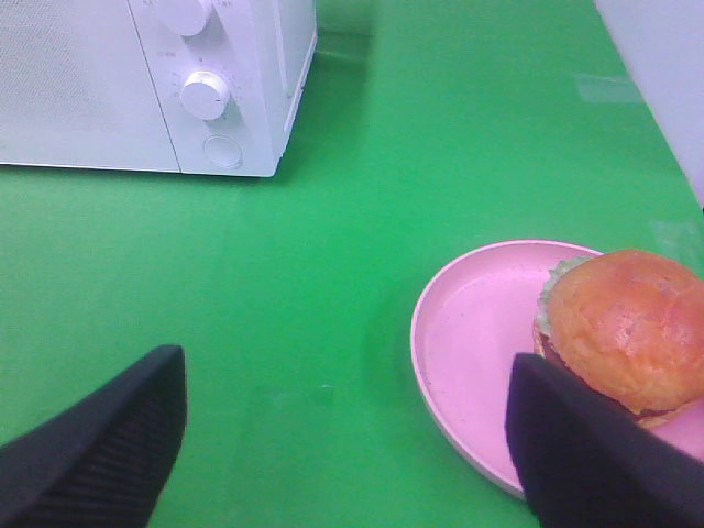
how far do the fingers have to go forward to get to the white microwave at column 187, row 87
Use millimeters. 354 millimeters
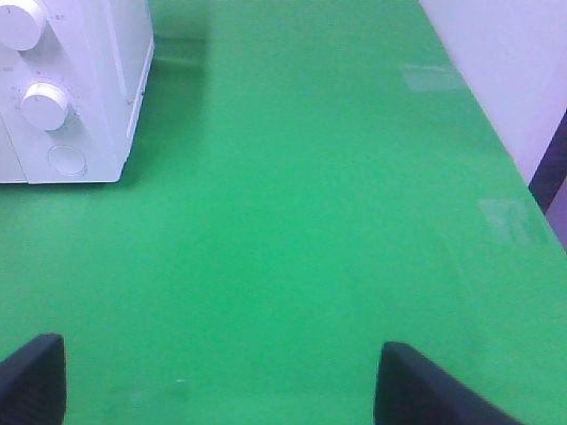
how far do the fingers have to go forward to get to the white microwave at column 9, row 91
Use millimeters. 363 millimeters
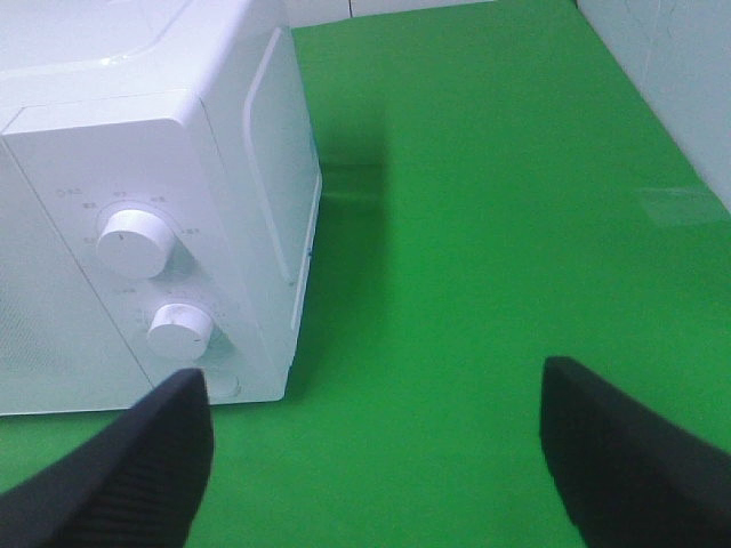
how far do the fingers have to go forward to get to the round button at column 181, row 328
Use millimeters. 203 millimeters
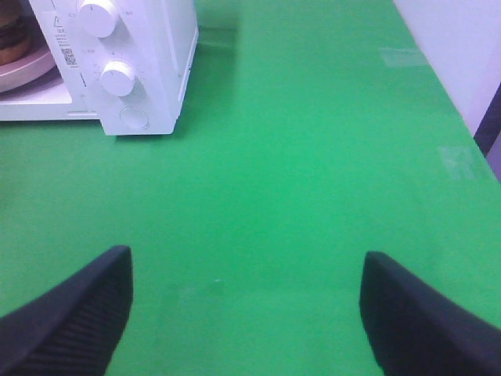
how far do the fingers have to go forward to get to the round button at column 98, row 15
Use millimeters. 323 millimeters
